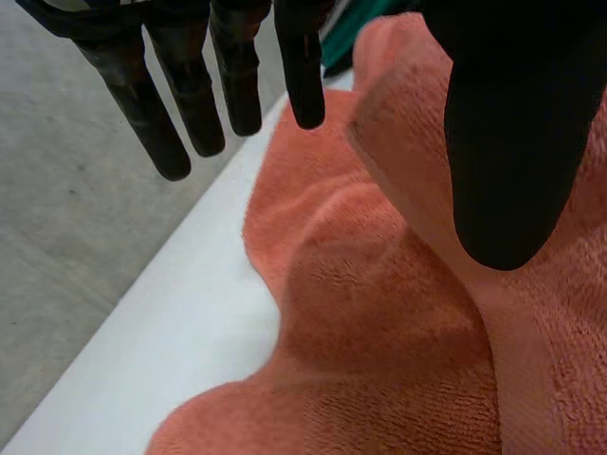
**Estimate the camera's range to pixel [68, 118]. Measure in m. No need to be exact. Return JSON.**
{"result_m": 0.55}

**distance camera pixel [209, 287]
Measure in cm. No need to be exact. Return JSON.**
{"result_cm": 36}

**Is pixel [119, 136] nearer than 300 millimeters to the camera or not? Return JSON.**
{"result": false}

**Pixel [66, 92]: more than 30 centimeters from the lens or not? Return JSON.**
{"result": true}

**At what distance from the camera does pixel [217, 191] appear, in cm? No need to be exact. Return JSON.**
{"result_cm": 63}

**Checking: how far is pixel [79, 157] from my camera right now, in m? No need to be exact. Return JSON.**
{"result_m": 0.55}

